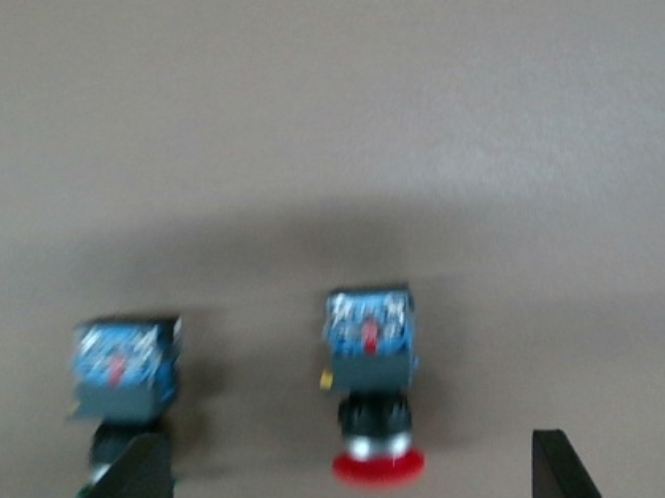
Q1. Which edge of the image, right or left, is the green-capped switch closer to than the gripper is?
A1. left

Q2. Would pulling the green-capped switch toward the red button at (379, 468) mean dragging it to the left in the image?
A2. no

